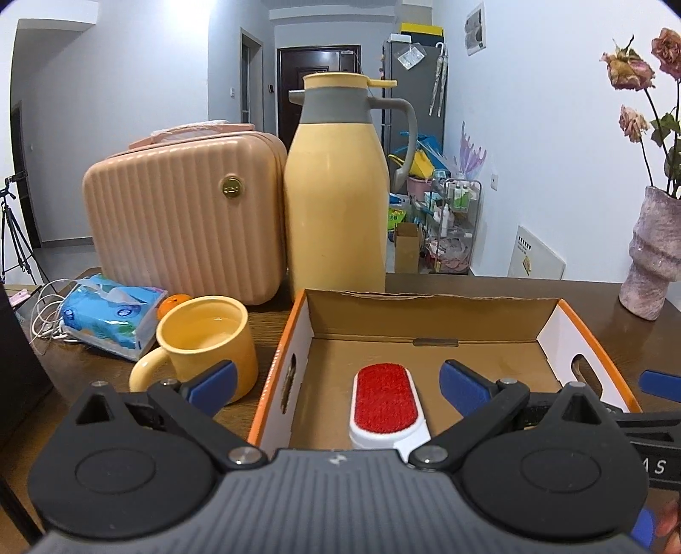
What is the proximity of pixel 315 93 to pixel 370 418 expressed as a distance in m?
0.341

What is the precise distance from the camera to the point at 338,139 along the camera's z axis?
340 millimetres

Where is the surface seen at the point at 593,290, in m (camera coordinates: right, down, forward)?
(0.516, 0.013, 0.491)

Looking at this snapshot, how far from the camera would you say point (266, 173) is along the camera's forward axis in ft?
1.159

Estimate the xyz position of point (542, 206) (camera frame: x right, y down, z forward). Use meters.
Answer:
(0.877, -0.335, 1.141)

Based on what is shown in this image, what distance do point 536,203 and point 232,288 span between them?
132.8 cm

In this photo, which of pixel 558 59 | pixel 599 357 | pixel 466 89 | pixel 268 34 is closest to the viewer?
pixel 599 357

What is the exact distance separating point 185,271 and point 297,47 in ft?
14.996

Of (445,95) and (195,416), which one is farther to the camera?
(445,95)

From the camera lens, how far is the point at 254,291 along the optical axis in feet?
1.370

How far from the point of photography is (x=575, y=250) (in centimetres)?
92.3

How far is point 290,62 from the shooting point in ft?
12.033

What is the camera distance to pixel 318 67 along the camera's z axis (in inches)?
145.60

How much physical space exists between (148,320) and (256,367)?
157 mm

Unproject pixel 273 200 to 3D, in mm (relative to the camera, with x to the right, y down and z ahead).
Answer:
(-79, -102, 374)

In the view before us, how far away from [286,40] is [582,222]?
443.1 cm

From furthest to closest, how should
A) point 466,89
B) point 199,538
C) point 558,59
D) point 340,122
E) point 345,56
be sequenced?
point 345,56 → point 466,89 → point 558,59 → point 340,122 → point 199,538

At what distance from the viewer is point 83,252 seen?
2747mm

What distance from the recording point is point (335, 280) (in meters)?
0.410

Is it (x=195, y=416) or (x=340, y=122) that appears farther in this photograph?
(x=340, y=122)

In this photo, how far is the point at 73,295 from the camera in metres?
0.313

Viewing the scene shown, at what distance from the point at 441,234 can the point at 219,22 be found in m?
2.620

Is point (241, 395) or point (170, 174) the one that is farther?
point (170, 174)
